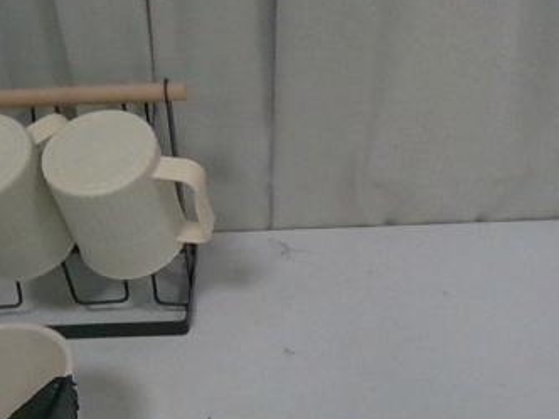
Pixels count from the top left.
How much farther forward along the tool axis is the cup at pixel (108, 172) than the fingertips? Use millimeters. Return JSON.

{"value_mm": 299}

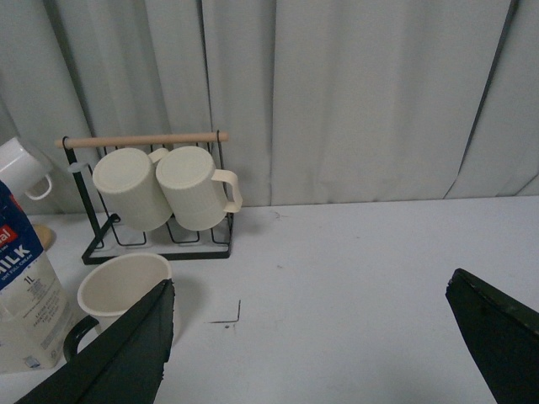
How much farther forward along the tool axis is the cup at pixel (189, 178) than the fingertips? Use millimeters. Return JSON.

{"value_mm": 298}

